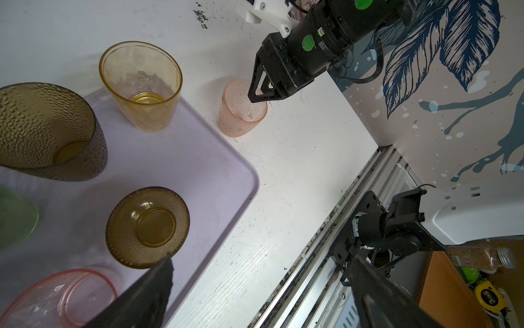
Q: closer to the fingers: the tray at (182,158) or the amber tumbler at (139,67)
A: The tray
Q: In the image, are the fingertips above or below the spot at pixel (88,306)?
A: Above
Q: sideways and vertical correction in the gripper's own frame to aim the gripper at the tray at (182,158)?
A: Left 122 mm and down 43 mm
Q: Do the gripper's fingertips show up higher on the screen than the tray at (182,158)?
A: No
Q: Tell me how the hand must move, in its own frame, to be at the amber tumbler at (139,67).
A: Left 163 mm, up 80 mm and forward 219 mm
